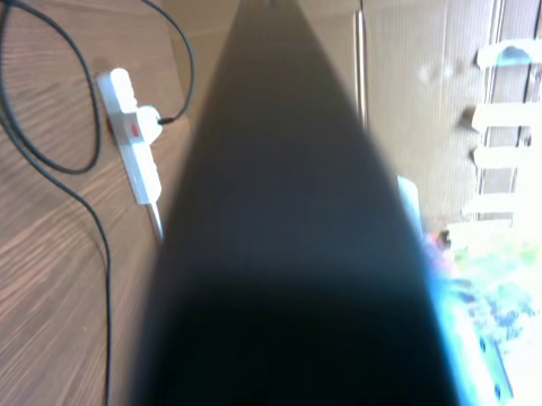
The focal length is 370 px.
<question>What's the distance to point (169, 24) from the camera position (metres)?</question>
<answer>Approximately 0.85 m.</answer>
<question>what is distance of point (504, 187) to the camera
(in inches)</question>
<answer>Close to 40 in.</answer>
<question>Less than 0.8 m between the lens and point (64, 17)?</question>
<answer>yes</answer>
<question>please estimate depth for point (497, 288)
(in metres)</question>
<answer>About 1.15 m.</answer>
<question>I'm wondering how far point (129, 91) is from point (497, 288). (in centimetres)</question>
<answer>119 cm</answer>
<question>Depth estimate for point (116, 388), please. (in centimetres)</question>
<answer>Approximately 47 cm.</answer>
